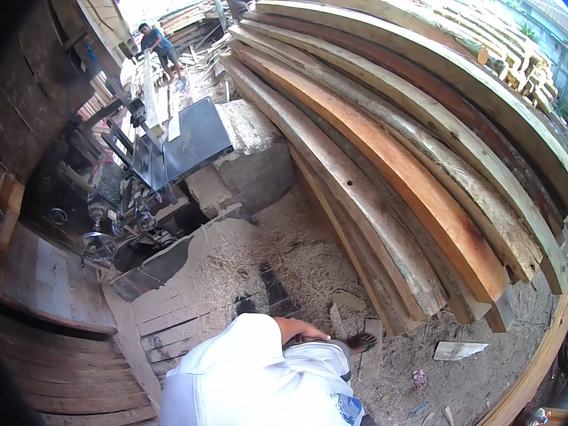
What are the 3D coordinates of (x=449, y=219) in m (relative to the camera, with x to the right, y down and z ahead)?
(0.523, 0.021, 0.549)

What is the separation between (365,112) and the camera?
798 mm

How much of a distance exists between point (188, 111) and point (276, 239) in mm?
1134

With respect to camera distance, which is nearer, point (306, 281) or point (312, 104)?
point (312, 104)

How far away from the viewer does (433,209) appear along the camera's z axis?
582mm

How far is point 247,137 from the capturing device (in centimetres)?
117.6

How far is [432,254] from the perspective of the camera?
25.07 inches

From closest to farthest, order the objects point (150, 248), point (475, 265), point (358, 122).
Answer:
point (475, 265) → point (358, 122) → point (150, 248)

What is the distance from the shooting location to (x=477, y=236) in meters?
0.49

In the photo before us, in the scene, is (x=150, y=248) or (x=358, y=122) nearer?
(x=358, y=122)

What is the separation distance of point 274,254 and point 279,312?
0.42 m

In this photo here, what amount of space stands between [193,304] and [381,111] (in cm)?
173.1

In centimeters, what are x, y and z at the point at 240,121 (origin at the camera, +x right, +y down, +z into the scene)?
(-27.9, -56.1, 125.3)

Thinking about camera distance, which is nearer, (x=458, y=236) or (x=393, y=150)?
(x=458, y=236)

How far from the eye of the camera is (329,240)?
4.965ft

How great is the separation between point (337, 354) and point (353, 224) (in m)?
0.52

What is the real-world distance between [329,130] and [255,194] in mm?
683

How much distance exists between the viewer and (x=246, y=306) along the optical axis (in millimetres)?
1441

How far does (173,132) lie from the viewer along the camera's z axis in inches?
47.10

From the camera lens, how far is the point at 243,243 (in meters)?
1.54

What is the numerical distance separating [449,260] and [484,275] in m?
0.16

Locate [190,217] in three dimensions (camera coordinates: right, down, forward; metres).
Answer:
(-0.706, 0.035, 1.535)

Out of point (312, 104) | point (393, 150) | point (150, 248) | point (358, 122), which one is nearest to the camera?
point (393, 150)
